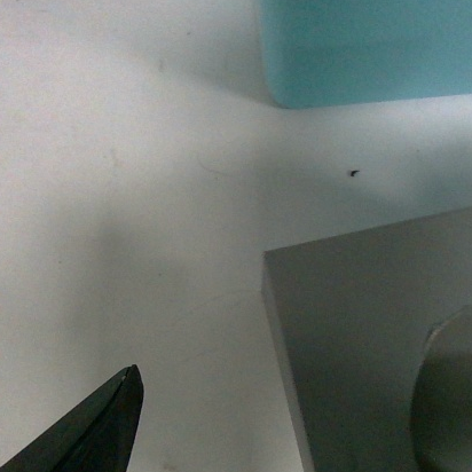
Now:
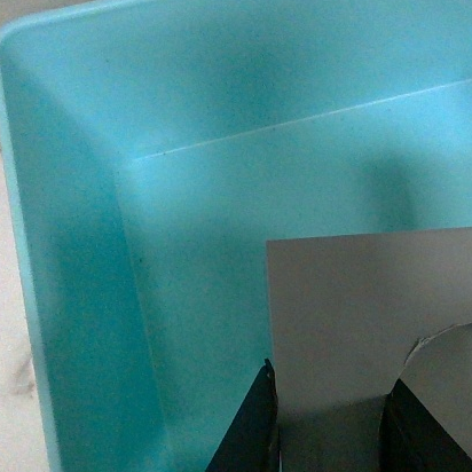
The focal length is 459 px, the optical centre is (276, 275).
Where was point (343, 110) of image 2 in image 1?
out of view
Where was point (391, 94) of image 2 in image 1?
out of view
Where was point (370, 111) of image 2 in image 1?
out of view
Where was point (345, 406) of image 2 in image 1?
moved
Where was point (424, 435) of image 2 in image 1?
on the gripper
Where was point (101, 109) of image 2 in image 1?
out of view
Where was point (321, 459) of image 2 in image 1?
moved
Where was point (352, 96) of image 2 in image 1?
out of view
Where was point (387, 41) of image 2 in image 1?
out of view
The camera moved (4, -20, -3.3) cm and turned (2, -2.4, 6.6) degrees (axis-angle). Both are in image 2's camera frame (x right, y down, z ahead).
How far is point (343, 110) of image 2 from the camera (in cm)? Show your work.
Match in image 1: out of view, so can't triangulate
Estimated depth ≈ 26.7 cm
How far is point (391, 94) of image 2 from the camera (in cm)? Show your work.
Match in image 1: out of view, so can't triangulate
Estimated depth ≈ 26.6 cm
